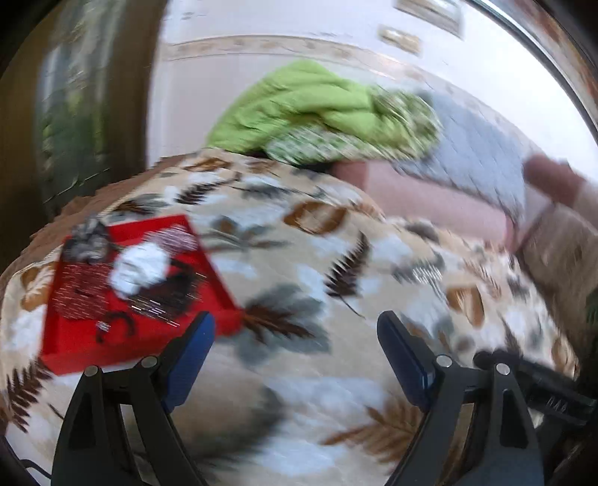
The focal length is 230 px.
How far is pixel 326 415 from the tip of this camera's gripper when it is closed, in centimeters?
12.9

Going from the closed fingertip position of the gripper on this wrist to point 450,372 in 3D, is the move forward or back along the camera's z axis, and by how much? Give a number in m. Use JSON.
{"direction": "back", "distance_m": 0.071}

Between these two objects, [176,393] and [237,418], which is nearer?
[176,393]

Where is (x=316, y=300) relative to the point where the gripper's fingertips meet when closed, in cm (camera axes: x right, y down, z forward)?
(2.7, 3.5, 18.7)

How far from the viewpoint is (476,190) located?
603mm

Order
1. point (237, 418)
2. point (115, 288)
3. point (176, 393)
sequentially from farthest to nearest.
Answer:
point (115, 288) > point (237, 418) > point (176, 393)

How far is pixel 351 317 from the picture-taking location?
30.5 cm

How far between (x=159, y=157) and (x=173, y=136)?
131 mm

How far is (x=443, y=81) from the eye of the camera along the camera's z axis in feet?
2.005

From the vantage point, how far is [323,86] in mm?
589

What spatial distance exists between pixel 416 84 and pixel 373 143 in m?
0.438

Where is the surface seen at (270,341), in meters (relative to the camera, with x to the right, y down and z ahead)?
(-0.030, 0.101, 0.243)

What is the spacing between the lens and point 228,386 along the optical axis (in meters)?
0.182

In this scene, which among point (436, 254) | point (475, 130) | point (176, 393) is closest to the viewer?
point (176, 393)

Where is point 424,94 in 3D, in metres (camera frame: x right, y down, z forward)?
(0.478, -0.590, 0.617)

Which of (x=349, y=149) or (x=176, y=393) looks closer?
(x=176, y=393)

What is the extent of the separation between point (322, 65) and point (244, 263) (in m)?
0.832

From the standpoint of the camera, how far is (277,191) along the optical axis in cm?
53.4

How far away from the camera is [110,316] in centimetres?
19.2

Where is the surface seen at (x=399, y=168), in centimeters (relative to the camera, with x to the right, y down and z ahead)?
(31.1, -25.3, 61.9)

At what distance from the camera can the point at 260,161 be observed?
65.6cm

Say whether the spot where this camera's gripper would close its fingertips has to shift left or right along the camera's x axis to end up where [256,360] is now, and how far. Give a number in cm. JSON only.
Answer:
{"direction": "left", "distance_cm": 4.2}

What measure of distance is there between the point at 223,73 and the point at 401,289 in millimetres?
1026

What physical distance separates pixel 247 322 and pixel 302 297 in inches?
3.58

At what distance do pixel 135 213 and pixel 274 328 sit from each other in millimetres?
378

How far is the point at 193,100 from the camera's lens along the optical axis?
31.49 inches

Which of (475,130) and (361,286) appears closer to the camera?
(361,286)
